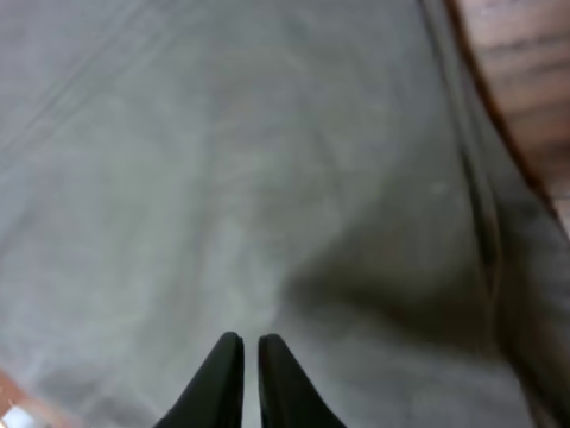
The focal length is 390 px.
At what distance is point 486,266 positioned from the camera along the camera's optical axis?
0.104m

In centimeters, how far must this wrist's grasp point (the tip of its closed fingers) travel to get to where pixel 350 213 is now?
5.1

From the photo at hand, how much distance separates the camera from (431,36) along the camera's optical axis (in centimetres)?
8.4

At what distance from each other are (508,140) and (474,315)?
5.1 cm

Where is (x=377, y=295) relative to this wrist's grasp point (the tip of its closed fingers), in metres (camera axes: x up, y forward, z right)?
(0.009, 0.029, 0.038)

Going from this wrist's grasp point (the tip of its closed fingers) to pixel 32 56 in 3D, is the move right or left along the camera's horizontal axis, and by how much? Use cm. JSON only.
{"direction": "left", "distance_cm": 11.0}

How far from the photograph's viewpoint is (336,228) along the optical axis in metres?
0.123

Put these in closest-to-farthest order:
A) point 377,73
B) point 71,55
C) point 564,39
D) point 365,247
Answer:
point 564,39, point 377,73, point 365,247, point 71,55

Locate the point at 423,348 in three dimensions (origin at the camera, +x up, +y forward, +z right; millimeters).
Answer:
(-41, 122, 42)

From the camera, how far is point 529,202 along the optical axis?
0.296ft

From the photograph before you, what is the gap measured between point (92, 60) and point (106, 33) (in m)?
0.018

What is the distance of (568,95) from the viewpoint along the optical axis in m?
0.077

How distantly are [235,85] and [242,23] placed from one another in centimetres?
1.9

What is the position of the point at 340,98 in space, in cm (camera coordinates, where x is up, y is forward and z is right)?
(3.0, 10.3, 1.4)

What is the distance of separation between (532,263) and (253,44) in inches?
3.56

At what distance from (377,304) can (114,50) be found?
0.130 meters

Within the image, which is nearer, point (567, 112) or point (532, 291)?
point (567, 112)

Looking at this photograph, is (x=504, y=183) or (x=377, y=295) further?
(x=377, y=295)

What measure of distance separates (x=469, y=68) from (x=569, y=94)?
0.018 metres

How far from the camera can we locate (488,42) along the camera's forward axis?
0.079 metres

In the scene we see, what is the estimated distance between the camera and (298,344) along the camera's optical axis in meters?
0.144

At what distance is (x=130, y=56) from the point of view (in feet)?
0.446

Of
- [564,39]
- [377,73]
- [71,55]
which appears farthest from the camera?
[71,55]

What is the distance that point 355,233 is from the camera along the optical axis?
0.396 ft

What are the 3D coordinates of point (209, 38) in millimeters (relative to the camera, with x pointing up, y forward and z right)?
(52, 113, -23)

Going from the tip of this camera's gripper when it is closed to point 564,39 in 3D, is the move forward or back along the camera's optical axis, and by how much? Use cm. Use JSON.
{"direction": "back", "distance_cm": 2.1}

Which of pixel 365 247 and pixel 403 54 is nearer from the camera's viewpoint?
pixel 403 54
